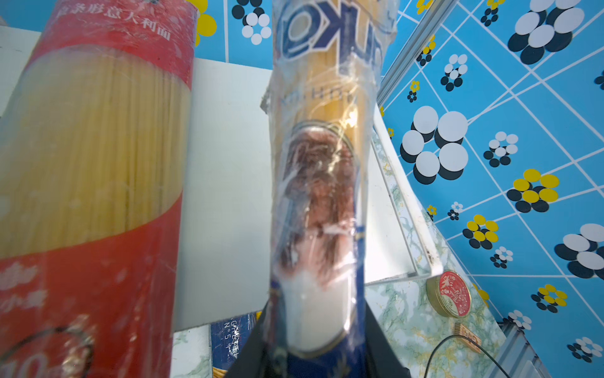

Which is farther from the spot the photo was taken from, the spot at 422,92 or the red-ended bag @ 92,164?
It would be the spot at 422,92.
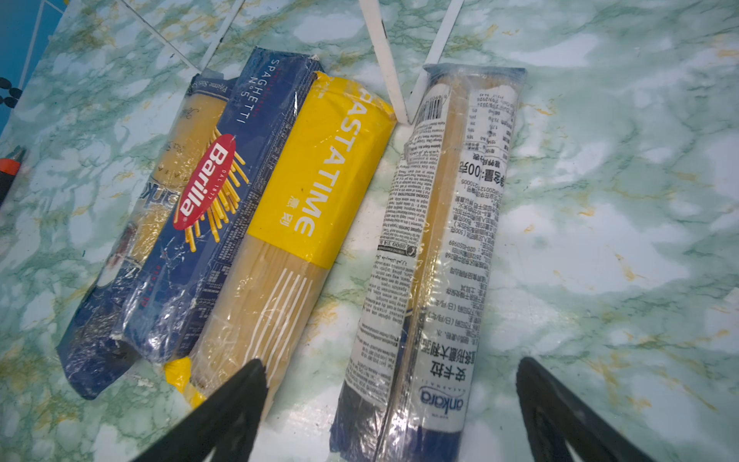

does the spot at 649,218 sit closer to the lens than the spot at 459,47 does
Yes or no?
yes
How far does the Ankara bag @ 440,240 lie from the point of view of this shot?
It's about 0.163 m away.
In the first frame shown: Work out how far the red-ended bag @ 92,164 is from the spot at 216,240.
approx 0.066 m
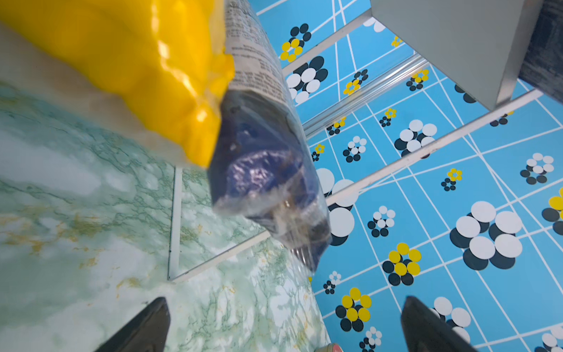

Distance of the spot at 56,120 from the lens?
Around 0.217 m.
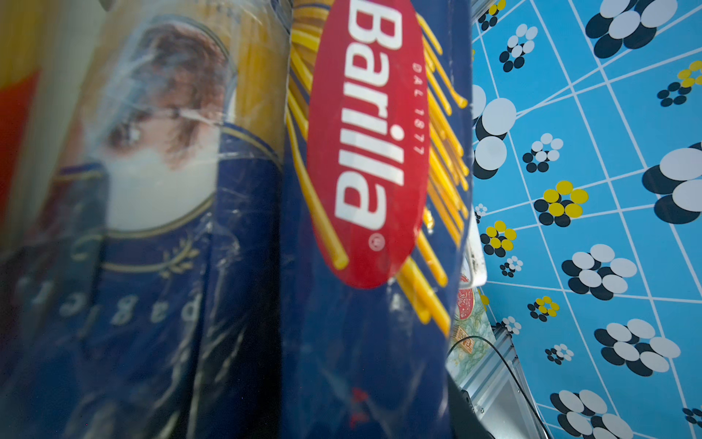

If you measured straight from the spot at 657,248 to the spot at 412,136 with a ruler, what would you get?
About 0.612 m.
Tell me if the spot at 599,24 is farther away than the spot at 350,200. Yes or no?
yes
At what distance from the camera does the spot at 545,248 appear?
0.561 m from the camera.
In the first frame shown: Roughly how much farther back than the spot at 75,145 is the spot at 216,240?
0.035 m, approximately.
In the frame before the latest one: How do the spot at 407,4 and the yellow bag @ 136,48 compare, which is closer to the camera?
The nearer one is the yellow bag @ 136,48.
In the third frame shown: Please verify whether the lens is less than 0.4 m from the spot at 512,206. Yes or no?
no
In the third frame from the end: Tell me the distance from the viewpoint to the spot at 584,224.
Maybe 0.177 m.
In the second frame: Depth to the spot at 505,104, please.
0.185 m or so.
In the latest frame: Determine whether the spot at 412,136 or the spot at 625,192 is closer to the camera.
The spot at 412,136 is closer to the camera.
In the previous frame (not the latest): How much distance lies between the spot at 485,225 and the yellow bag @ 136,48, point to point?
Around 0.726 m.
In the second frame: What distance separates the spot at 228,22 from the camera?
Around 0.336 m.
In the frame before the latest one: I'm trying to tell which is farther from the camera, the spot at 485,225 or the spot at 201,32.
The farther one is the spot at 485,225.
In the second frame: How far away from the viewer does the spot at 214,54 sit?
0.327 m from the camera.
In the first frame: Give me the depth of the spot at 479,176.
Maybe 0.560 m.
